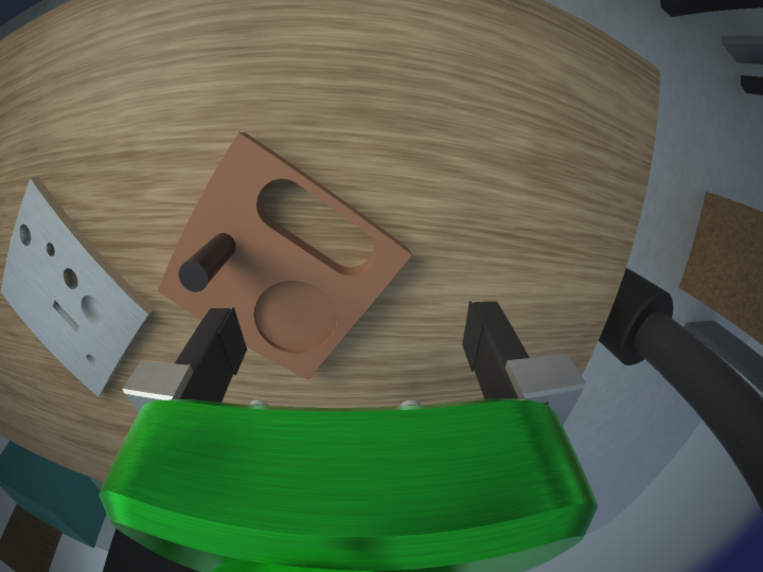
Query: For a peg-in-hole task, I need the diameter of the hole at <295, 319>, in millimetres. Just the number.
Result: 53
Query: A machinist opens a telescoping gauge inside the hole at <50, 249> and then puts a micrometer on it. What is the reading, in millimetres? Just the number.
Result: 12
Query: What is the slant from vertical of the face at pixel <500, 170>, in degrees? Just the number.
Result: 90
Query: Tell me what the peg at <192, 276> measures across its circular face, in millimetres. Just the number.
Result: 15
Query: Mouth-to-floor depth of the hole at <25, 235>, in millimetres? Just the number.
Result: 9
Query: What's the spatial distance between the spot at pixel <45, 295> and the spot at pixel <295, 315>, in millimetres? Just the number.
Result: 229
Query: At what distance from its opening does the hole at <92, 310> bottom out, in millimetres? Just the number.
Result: 6
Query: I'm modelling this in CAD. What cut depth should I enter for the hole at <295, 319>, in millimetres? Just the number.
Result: 4
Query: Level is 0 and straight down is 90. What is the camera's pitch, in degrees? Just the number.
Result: 64
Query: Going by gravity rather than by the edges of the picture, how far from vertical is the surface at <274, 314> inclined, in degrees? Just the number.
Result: 90
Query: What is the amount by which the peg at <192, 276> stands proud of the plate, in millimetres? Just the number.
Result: 47
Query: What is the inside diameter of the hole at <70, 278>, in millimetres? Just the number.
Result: 18
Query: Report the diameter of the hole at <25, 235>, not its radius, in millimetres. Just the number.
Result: 19
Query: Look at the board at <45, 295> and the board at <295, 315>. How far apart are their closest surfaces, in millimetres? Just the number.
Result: 26
